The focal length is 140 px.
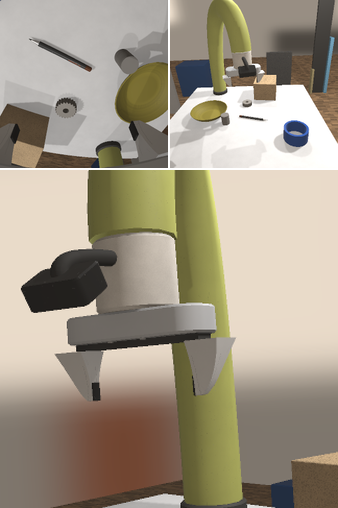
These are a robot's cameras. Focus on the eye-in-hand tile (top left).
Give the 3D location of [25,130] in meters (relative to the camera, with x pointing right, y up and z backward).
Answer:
(-0.133, -0.107, -0.276)

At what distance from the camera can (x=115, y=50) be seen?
26.4 cm

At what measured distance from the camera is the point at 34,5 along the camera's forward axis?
20.7cm

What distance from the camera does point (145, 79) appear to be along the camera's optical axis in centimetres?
29.9

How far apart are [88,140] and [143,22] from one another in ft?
1.184

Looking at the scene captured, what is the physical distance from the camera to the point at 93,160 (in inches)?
84.63

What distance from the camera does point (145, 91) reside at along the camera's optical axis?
1.042 feet

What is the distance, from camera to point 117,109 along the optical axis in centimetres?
30.2

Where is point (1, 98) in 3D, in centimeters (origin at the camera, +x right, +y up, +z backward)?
(-21.2, -3.7, -30.6)

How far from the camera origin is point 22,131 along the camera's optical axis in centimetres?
27.0

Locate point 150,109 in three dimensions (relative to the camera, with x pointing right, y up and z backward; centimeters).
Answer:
(18.2, -6.9, -33.6)

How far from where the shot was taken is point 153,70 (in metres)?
0.283

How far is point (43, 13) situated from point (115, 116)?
0.992ft

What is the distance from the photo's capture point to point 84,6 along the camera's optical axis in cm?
21.7

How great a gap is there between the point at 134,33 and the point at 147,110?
8.14 inches
